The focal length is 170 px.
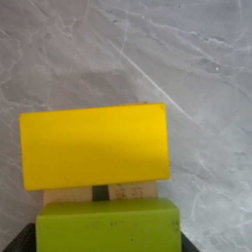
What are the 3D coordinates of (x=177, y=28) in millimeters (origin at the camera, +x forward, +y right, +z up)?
(109, 29, 53)

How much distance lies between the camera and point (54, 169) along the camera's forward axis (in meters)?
0.069

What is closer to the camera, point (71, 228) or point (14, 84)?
point (71, 228)

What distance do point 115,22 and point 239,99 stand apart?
0.084 m

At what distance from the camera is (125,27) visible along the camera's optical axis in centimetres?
10.5

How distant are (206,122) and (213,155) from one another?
0.059ft

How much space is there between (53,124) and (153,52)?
2.77 inches

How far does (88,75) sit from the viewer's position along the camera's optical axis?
0.329 feet

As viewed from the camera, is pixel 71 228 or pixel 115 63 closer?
pixel 71 228

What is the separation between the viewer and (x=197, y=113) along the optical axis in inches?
4.31

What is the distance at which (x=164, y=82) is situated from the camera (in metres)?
0.107

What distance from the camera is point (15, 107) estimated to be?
9.3 cm

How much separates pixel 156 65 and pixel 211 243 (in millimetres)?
103

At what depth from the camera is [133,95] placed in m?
0.104

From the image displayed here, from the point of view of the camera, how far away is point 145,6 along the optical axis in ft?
0.351

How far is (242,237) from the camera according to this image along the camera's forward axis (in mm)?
112

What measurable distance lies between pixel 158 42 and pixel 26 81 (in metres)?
0.079

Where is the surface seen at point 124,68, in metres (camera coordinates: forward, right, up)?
(0.104, -0.002, 0.031)

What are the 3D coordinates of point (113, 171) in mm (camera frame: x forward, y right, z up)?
(72, -6, -18)

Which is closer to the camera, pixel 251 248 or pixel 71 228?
pixel 71 228

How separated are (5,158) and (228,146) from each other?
0.425 feet
